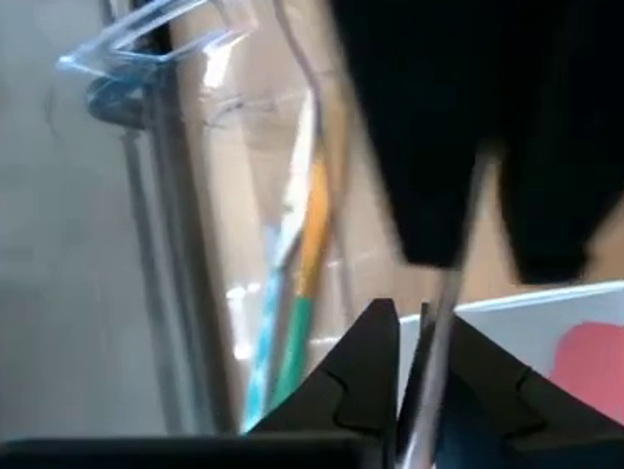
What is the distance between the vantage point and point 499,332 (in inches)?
10.42

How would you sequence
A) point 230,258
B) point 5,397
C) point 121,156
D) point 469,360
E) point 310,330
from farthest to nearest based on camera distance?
point 5,397 > point 121,156 > point 230,258 > point 310,330 > point 469,360

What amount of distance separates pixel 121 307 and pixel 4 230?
2.522ft

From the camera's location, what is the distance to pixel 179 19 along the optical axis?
0.404 metres

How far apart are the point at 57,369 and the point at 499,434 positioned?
2.242m

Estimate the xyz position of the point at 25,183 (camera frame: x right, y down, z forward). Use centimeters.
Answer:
(-107.7, -19.4, 214.1)

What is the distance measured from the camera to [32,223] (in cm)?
212.3

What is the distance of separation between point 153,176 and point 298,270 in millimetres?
135

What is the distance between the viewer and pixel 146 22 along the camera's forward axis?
0.889 ft

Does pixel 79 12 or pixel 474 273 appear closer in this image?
pixel 474 273

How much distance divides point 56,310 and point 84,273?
0.736ft

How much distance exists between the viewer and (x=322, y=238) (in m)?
0.330

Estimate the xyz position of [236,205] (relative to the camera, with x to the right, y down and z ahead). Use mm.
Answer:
(-50, -20, 373)

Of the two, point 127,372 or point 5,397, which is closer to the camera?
point 127,372

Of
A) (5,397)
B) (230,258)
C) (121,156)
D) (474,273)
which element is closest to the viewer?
(474,273)

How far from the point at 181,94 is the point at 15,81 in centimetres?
211.4

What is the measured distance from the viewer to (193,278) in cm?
38.1

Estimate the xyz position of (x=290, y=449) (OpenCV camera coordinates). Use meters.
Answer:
(-0.001, 0.014, 0.036)

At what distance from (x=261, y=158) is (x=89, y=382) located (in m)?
1.820

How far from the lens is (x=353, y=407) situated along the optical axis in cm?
6.5

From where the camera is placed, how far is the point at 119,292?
1.828m

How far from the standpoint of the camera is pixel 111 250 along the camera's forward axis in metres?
1.853

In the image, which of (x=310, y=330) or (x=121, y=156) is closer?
(x=310, y=330)
